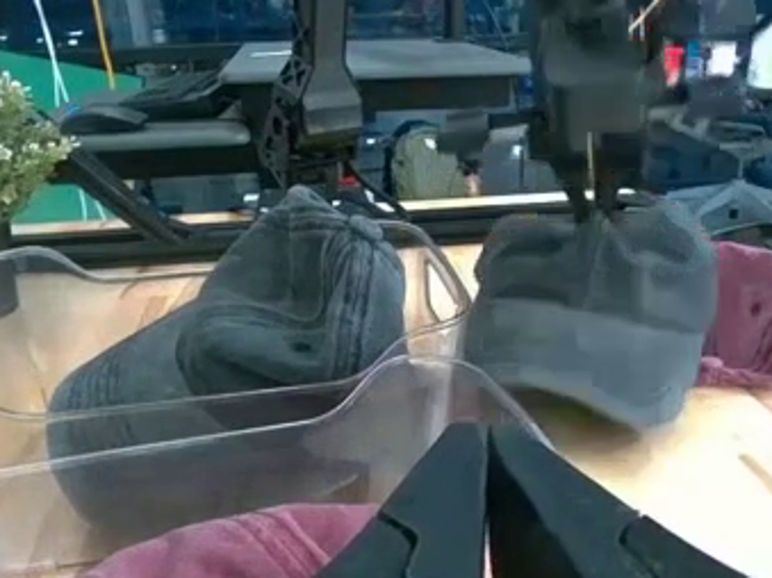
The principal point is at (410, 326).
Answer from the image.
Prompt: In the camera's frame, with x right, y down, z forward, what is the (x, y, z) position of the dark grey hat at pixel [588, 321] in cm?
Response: (9.7, -0.1, 43.7)

